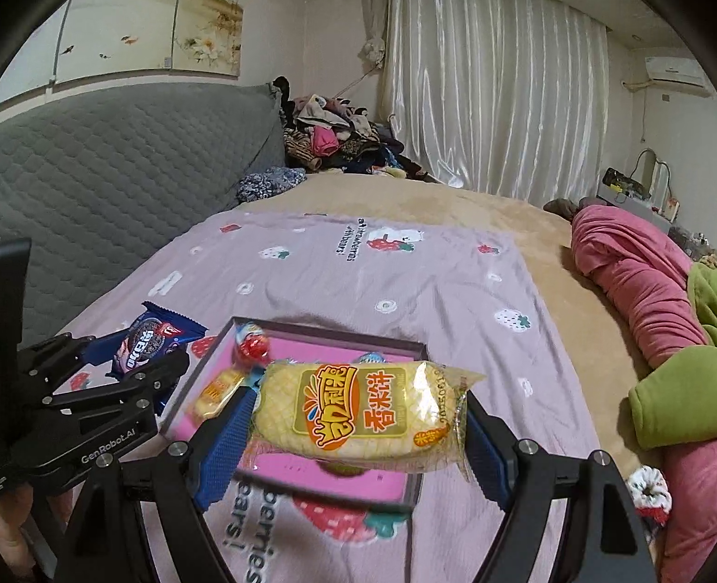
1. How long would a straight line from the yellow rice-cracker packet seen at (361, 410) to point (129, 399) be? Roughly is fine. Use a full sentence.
The distance separating the yellow rice-cracker packet seen at (361, 410) and point (129, 399) is roughly 12 centimeters.
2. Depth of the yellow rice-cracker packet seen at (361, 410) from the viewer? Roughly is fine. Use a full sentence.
The image puts the yellow rice-cracker packet seen at (361, 410) at a depth of 9 centimeters.
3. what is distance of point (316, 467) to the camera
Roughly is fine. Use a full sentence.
In this image, the depth of point (316, 467) is roughly 26 centimeters.
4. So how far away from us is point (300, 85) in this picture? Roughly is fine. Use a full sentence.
Looking through the camera, point (300, 85) is about 205 centimeters away.
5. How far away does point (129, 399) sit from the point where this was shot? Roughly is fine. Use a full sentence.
The range from the camera to point (129, 399) is 10 centimeters.
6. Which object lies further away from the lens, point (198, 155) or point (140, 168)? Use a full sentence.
Depth comparison of point (198, 155) and point (140, 168): the farther is point (198, 155).
